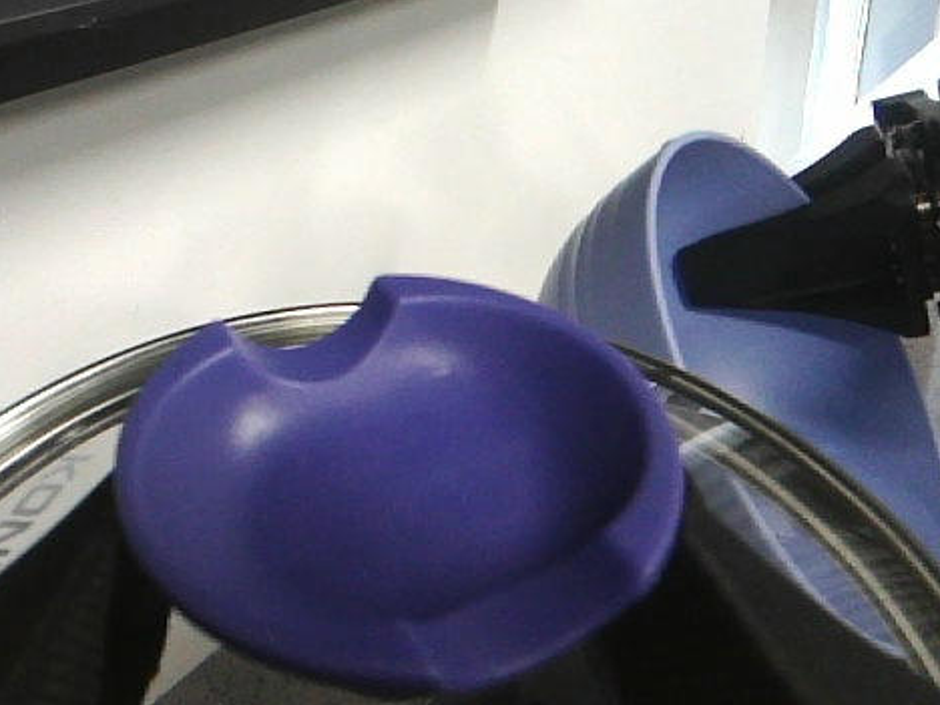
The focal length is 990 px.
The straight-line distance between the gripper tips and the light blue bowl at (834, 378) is 24 cm.
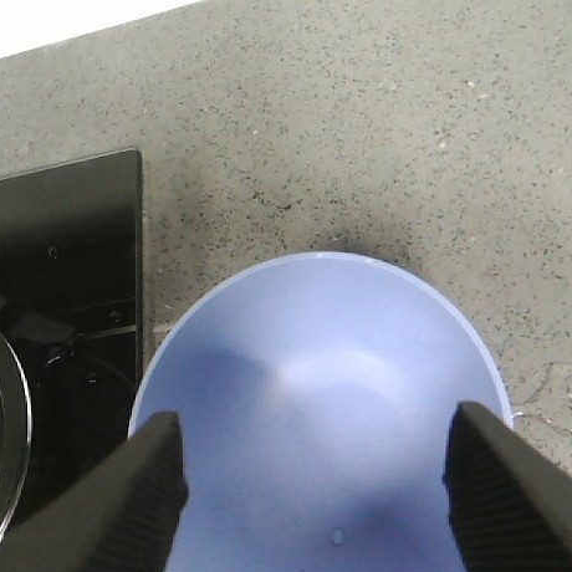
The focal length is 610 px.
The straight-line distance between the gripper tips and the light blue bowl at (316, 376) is 19 cm.
